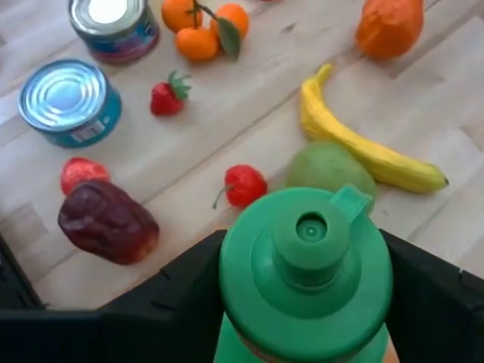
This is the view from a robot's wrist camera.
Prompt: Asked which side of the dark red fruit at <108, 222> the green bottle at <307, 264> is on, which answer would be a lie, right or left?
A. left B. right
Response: A. left

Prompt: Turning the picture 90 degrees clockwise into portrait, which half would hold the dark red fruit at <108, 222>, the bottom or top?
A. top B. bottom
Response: A. top

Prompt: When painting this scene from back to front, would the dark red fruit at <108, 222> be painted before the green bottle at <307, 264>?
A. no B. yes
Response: B. yes

